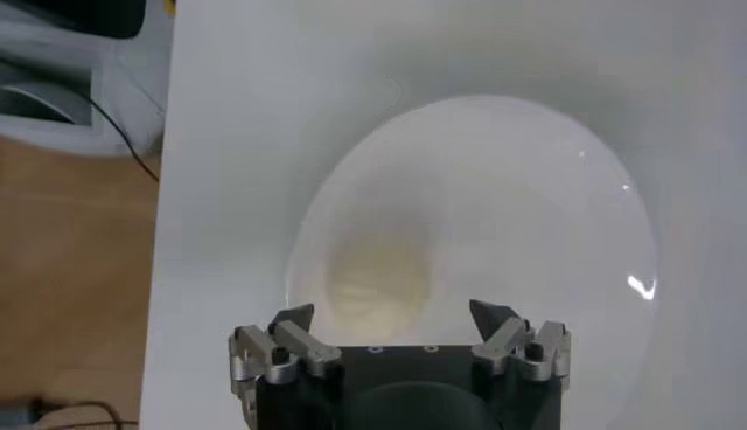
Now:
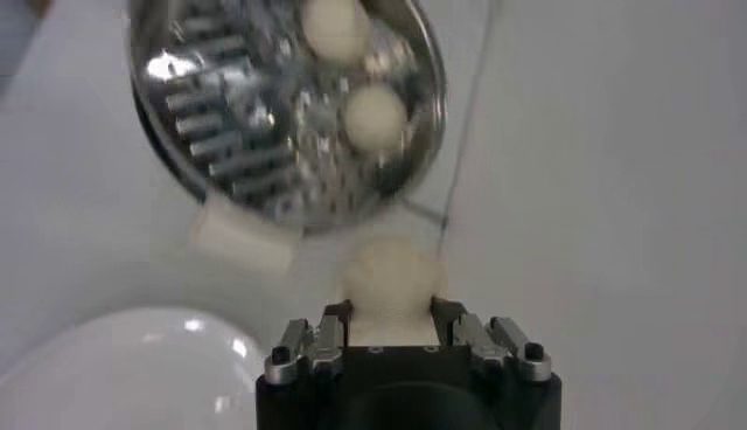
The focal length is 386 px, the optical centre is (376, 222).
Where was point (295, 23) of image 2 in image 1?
out of view
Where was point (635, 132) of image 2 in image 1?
out of view
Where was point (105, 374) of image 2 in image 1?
[412, 206]
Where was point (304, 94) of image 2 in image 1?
out of view
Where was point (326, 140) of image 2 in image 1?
out of view
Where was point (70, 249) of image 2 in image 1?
[329, 36]
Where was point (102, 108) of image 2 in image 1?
out of view
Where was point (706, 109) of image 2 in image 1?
out of view
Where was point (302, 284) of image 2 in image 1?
[641, 57]
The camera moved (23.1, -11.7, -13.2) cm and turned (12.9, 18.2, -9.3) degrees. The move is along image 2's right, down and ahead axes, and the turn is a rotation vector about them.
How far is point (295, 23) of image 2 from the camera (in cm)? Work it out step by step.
Match in image 1: out of view, so can't triangulate
Estimated depth ≈ 41.8 cm
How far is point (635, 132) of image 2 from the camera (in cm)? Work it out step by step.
Match in image 1: out of view, so can't triangulate
Estimated depth ≈ 45.7 cm
